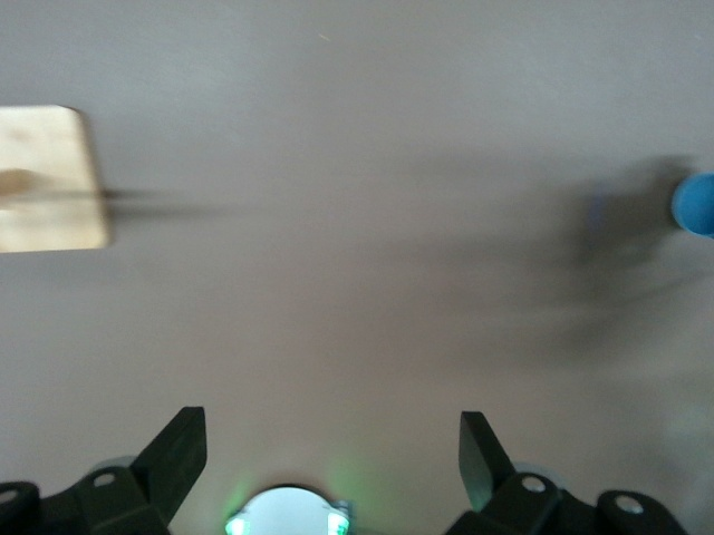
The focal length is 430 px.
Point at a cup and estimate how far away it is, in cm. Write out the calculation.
Pixel: (697, 203)
Edges: (692, 175), (692, 233)
Apparent size = 233 - 175 = 58 px
Real size: about 7.5 cm
Distance = focal length * real size / apparent size = 430 * 7.5 / 58 = 55.6 cm
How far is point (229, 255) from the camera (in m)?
0.55
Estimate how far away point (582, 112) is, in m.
0.52
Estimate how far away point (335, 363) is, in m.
0.61
